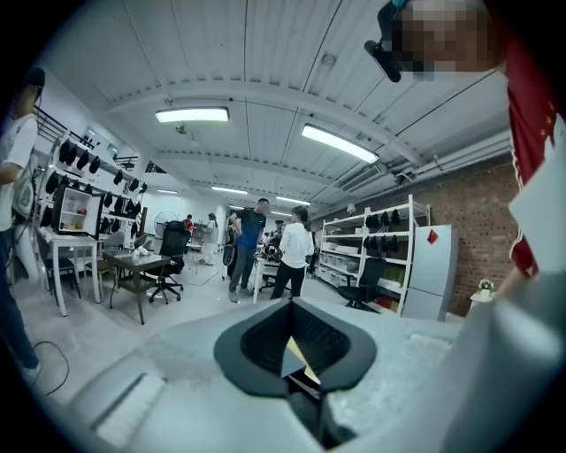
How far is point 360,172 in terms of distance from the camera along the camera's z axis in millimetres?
2378

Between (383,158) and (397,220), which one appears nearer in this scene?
(397,220)

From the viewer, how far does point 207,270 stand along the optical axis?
3.050 metres

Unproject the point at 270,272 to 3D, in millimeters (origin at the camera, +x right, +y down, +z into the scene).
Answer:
(-228, 678, 1965)

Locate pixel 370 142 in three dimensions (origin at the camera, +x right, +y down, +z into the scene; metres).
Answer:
(1.376, -1.407, 1.710)

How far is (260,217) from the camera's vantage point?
6.812 ft

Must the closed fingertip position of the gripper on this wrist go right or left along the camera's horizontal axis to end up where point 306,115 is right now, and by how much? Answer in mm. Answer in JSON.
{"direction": "right", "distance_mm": 280}

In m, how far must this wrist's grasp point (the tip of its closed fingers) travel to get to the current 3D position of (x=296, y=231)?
1.511

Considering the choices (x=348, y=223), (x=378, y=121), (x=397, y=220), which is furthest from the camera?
(x=348, y=223)

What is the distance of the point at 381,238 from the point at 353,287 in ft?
3.140

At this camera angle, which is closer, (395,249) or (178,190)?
(395,249)

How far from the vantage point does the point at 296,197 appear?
4537 mm

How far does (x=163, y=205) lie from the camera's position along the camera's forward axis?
13.197 ft

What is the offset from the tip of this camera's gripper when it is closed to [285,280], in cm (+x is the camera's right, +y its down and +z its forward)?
(-0.7, 63.7, 160.5)

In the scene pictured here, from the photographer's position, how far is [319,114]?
145.8cm

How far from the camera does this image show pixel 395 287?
4.976 ft

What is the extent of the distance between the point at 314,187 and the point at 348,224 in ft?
4.745

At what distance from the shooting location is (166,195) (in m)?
4.074

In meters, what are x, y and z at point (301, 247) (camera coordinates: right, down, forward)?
(0.198, 0.231, 1.623)

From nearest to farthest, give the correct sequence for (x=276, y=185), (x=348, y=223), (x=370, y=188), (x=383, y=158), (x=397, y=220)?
1. (x=397, y=220)
2. (x=383, y=158)
3. (x=370, y=188)
4. (x=348, y=223)
5. (x=276, y=185)

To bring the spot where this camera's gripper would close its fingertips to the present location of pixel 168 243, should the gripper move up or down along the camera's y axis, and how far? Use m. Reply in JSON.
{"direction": "down", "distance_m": 0.176}

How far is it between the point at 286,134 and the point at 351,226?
290.8 centimetres

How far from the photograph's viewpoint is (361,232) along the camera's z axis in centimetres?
274.9

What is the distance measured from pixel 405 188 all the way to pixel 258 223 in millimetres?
2931

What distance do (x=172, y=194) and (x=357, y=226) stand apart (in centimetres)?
646.3

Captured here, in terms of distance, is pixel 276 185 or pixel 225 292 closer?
pixel 225 292

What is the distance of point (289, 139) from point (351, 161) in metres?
1.315
